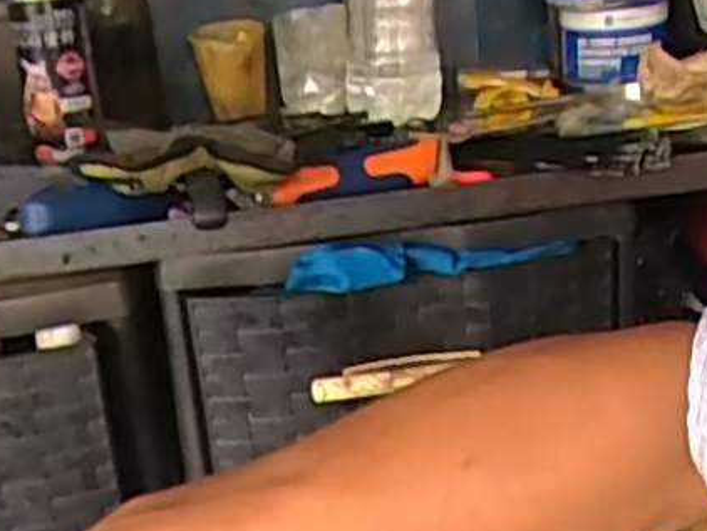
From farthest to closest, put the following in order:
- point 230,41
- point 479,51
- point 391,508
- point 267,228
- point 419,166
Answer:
point 479,51, point 230,41, point 419,166, point 267,228, point 391,508

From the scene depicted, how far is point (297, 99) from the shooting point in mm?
1064

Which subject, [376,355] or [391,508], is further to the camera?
[376,355]

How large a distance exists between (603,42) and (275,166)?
18.58 inches

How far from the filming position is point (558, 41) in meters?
1.09

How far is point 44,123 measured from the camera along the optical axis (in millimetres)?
912

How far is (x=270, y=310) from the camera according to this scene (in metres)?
0.73

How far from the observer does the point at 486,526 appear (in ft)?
1.24

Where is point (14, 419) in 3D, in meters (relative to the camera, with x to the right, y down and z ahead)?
(-0.222, 0.101, 0.703)

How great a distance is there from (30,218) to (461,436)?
1.267 feet

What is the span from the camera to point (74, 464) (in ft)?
2.38

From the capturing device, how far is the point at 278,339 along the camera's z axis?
0.74 m

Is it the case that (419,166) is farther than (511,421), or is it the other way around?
(419,166)

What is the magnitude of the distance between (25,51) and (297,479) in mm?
647

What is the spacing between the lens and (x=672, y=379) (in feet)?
1.28

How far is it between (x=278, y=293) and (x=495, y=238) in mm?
150

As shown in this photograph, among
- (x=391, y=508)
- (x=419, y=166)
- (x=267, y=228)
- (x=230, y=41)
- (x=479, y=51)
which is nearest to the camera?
(x=391, y=508)

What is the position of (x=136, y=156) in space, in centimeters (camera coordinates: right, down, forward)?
(-15.8, -7.9, 78.4)

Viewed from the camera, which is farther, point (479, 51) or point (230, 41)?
point (479, 51)

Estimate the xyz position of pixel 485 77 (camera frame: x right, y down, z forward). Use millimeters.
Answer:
(114, -163, 950)

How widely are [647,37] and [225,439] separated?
0.58 m

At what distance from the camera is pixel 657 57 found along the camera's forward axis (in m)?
0.83

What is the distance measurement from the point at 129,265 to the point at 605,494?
406mm
